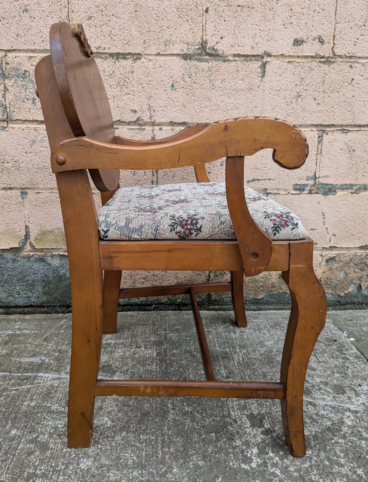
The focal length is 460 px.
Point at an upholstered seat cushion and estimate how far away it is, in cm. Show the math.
Pixel: (189, 214)
Opposite edges: (99, 211), (297, 218)
Span in pixels = sqrt((297 - 99)^2 + (218 - 211)^2) = 198 px
True span ≈ 35.1 cm
Distance = focal length * true span / span in pixels = 460 * 35.1 / 198 = 81.5 cm
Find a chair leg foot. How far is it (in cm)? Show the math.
Pixel: (300, 339)
Opposite edges: (293, 455), (306, 241)
Span in pixels = sqrt((306 - 293)^2 + (455 - 241)^2) = 214 px
True span ≈ 38.5 cm
Distance = focal length * true span / span in pixels = 460 * 38.5 / 214 = 82.8 cm
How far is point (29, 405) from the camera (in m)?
0.97
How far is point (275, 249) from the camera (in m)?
0.79
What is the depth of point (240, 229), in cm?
76.4
